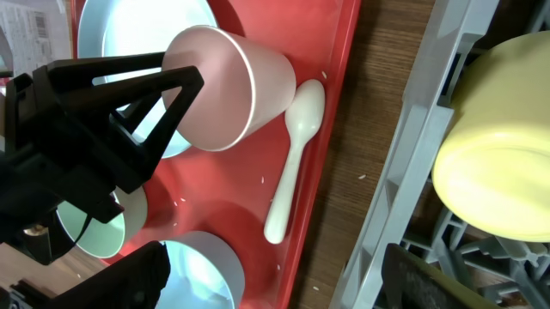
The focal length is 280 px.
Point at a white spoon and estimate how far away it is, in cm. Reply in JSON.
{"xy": [292, 163], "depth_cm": 24.8}
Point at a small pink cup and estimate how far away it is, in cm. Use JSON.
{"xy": [232, 86], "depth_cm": 21.1}
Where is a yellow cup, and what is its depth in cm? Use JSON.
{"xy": [490, 147], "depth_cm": 10.2}
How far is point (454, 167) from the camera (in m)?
0.12
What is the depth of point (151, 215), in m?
0.34
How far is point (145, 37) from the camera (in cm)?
28.2
